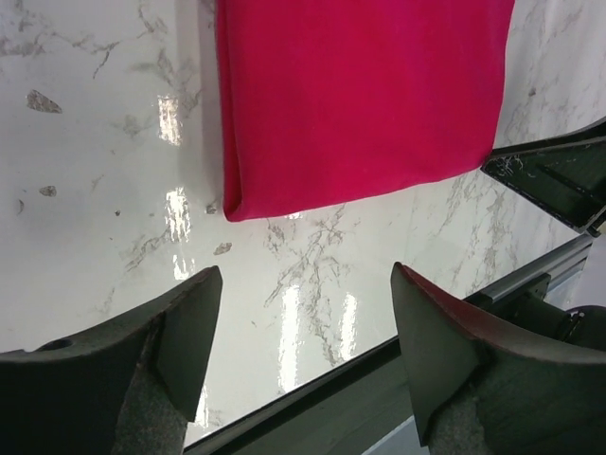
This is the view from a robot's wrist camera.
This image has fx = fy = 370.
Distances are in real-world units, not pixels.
What's the spatial distance between pixel (x=364, y=409) and pixel (x=113, y=76)?
Answer:
352 millimetres
Tell me how far into the scene pixel (x=113, y=76) sits, measured from the camera.
Answer:
147 millimetres
Check which of pixel (x=279, y=95) and pixel (x=192, y=287) is farther from the camera.
Answer:
Pixel (x=279, y=95)
Could you work out the distance between pixel (x=192, y=287) and pixel (x=237, y=278)?
Answer:
104 millimetres
Camera-to-pixel (x=364, y=409) range?
Answer:
368 millimetres
